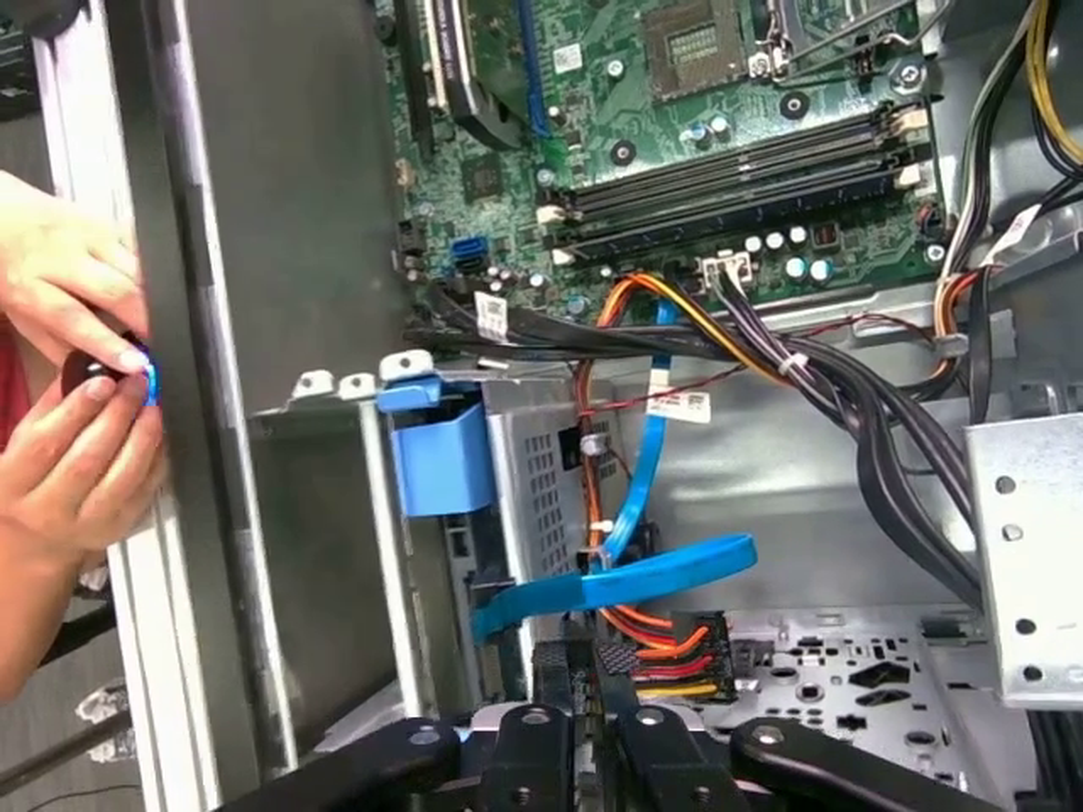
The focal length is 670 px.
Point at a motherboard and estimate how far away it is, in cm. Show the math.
Location: (584, 142)
Endpoints: (398, 160), (933, 160)
Apparent span = 933 - 398 = 535 px
Physical span ≈ 24.6 cm
Distance = focal length * physical span / apparent span = 670 * 24.6 / 535 = 30.8 cm
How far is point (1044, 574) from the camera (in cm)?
13.8
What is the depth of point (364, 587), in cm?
28.4
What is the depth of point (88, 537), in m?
0.428
